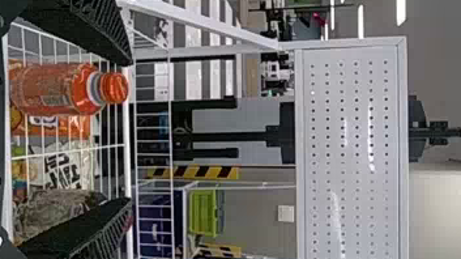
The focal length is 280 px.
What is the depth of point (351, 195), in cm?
50.4
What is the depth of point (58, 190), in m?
0.340
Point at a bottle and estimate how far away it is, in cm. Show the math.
Pixel: (59, 89)
Opposite edges: (68, 64), (69, 114)
Span in the image = sqrt((69 - 68)**2 + (114 - 64)**2) = 50 px
Actual span ~ 5.7 cm
Depth = focal length * actual span / span in the image = 280 * 5.7 / 50 = 31.9 cm
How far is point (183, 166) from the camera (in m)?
2.337
